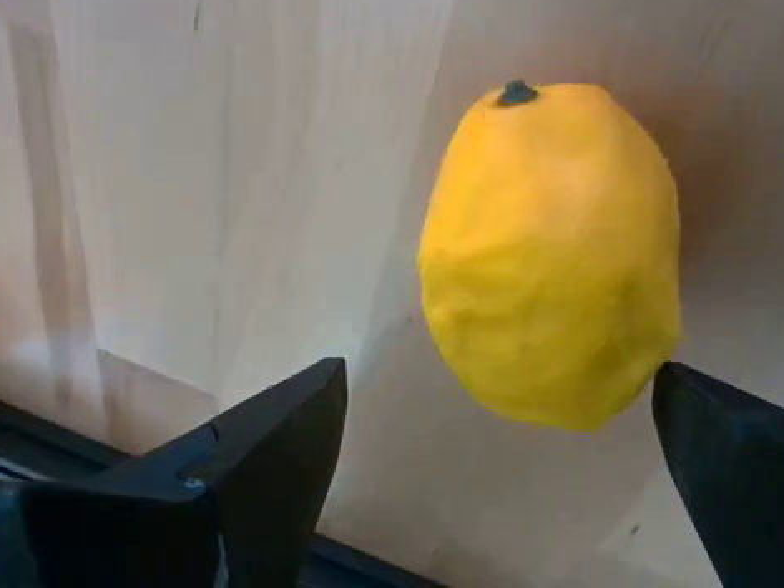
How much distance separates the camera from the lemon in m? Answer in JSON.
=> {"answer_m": 0.083}
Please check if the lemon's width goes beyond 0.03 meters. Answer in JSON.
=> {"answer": true}
